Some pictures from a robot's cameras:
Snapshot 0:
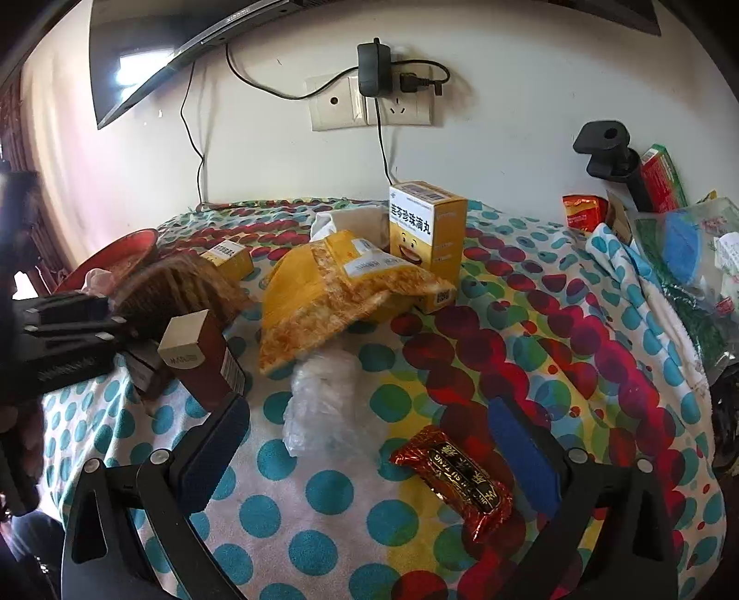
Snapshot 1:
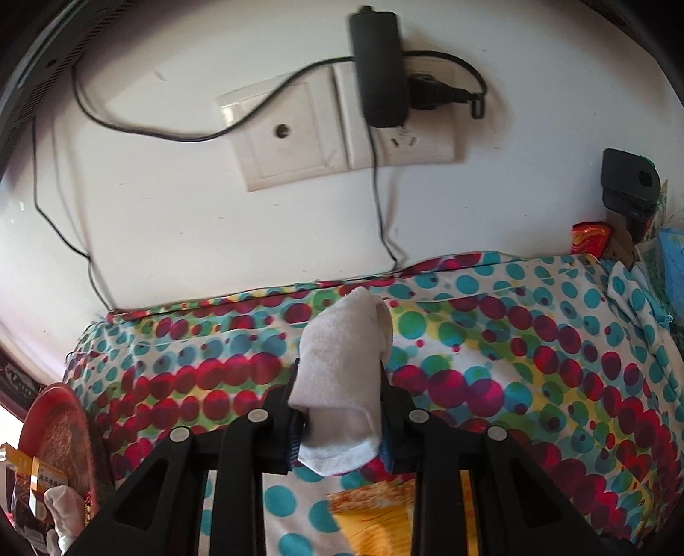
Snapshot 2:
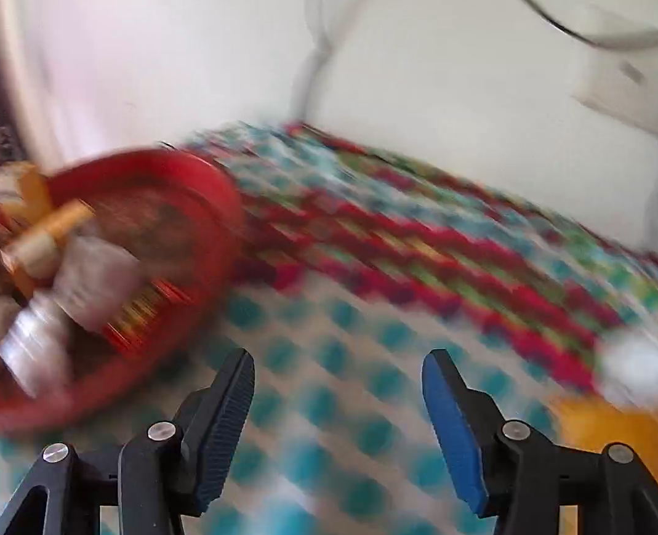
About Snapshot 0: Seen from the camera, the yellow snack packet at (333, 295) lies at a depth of one hundred fifty-six millimetres.
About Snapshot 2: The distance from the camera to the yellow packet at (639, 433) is one hundred twenty-one millimetres.
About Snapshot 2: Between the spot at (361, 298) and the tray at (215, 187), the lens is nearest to the spot at (361, 298).
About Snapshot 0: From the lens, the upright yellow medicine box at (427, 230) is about one hundred seventy-three millimetres away.
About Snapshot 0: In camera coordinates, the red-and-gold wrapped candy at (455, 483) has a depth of one hundred four millimetres.
